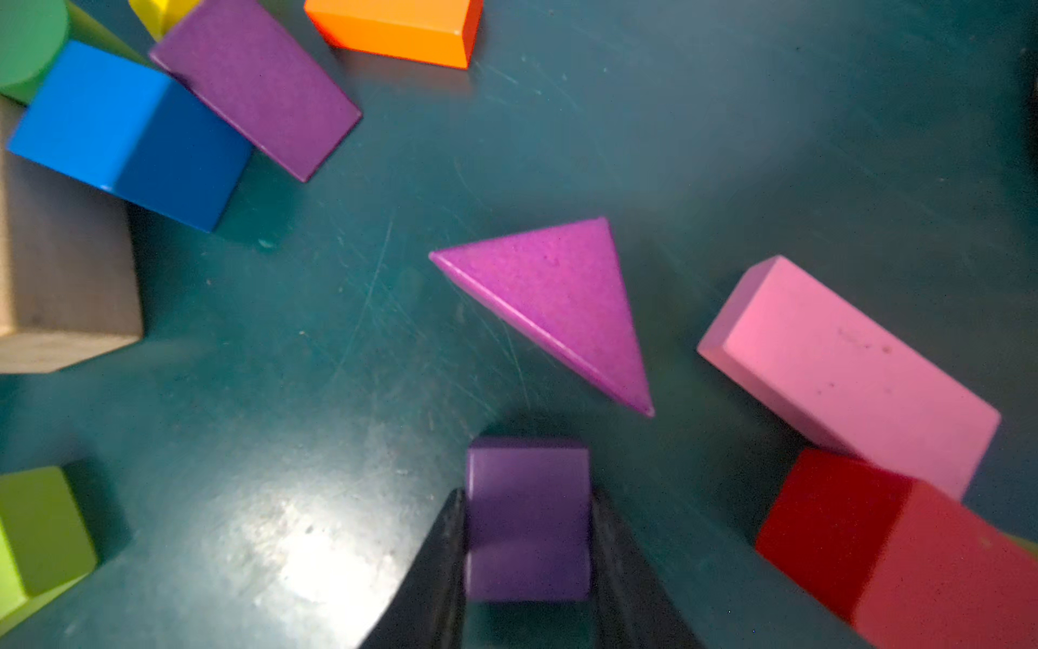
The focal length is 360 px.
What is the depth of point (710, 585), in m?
0.10
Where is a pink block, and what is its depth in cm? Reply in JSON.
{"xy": [827, 368], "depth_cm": 8.8}
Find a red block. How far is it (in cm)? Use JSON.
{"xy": [877, 544], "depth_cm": 7.1}
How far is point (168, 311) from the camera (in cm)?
11.0
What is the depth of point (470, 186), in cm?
11.4
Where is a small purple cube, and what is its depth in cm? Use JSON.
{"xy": [527, 488], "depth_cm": 8.5}
